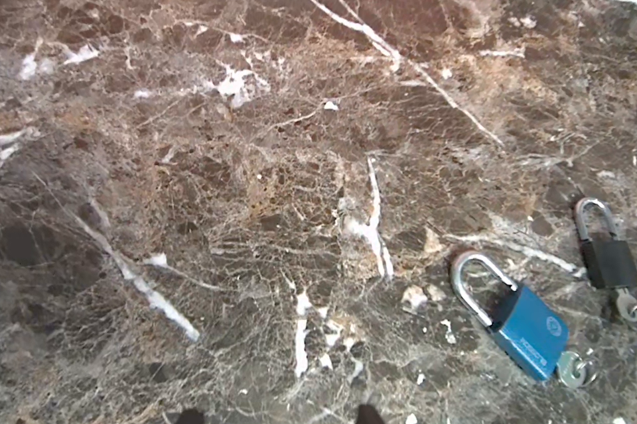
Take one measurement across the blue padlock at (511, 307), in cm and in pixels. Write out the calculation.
True span ≈ 3.3 cm
Edge pixels: (489, 331), (529, 290)
Span in the image = √((529 − 489)² + (331 − 290)²) = 57 px
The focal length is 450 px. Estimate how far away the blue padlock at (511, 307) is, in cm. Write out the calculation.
Depth = focal length × true span ÷ span in the image = 450 × 3.3 ÷ 57 = 26.1 cm
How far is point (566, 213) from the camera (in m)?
0.308
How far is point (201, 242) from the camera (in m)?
0.240
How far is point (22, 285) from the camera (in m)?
0.212
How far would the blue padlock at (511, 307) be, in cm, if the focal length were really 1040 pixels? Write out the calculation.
Depth = focal length × true span ÷ span in the image = 1040 × 3.3 ÷ 57 = 60.2 cm
